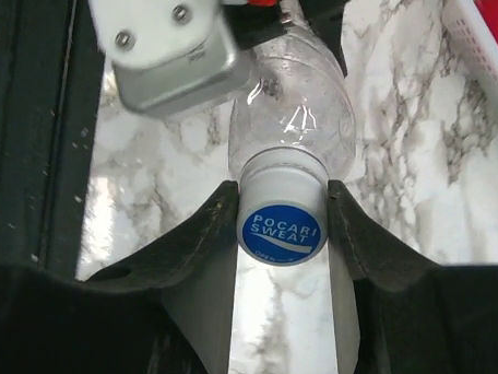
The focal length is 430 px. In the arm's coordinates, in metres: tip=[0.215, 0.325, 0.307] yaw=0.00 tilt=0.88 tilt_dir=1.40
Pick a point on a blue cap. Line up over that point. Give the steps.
Blue cap: pixel (283, 233)
Spot straight below the gripper: (238, 152)
Error right in the image ≈ -0.004 m
Error up in the image ≈ -0.009 m
Image right, in the arm's axes = (cos(yaw), sin(yaw)) = (cos(0.00), sin(0.00)) = (1.000, 0.000)
Image up, in the arm's axes = (-sin(yaw), cos(yaw)) = (0.000, 1.000)
Move = error right * image right + error up * image up = -0.004 * (1.000, 0.000) + (-0.009) * (0.000, 1.000) = (-0.004, -0.009) m
Target = tip + move = (0.215, 0.325) + (-0.004, -0.009) = (0.211, 0.316) m
Distance to move = sqrt((-0.004)^2 + (-0.009)^2) = 0.010 m
Already lined up (within 0.02 m)? 0.010 < 0.02, so yes
